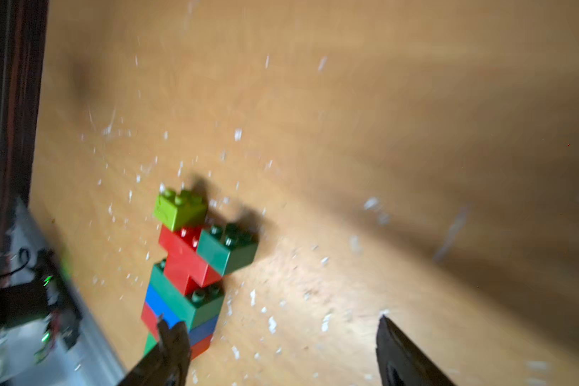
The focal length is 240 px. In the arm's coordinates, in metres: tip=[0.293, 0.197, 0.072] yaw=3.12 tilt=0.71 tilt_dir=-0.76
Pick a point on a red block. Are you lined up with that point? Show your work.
Red block: pixel (185, 277)
Spot straight below the gripper: (334, 283)
Error right in the image ≈ -0.112 m
Error up in the image ≈ -0.009 m (measured in the arm's xy plane; from this camera angle, the point appears above the landing spot)
Image right, in the arm's axes = (cos(yaw), sin(yaw)) = (cos(3.12), sin(3.12)) = (-1.000, 0.022)
Image up, in the arm's axes = (-sin(yaw), cos(yaw)) = (-0.022, -1.000)
Move = error right × image right + error up × image up = -0.112 × (-1.000, 0.022) + (-0.009) × (-0.022, -1.000) = (0.112, 0.007) m
Goal = tip + move = (0.293, 0.197) + (0.112, 0.007) = (0.405, 0.204) m
Length of the move = √(0.112² + 0.007²) = 0.112 m
Lined up (within 0.02 m)? 0.112 ≥ 0.02, so no
